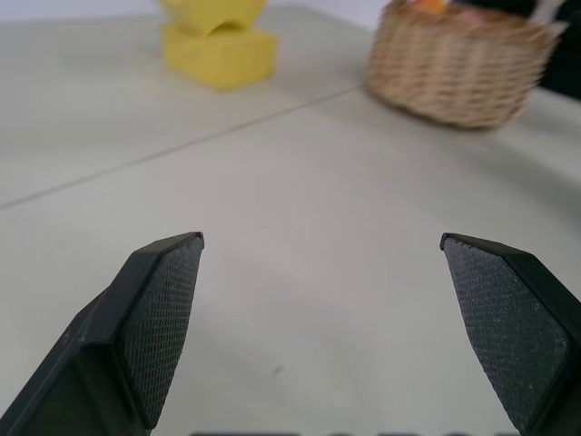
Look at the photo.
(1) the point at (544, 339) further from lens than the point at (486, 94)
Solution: no
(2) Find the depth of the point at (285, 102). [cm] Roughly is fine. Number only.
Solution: 40
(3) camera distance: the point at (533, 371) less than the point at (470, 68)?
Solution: yes
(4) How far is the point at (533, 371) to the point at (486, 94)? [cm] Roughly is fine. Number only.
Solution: 39
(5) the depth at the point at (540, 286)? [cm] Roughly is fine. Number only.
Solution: 7
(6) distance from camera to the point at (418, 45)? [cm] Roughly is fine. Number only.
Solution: 38
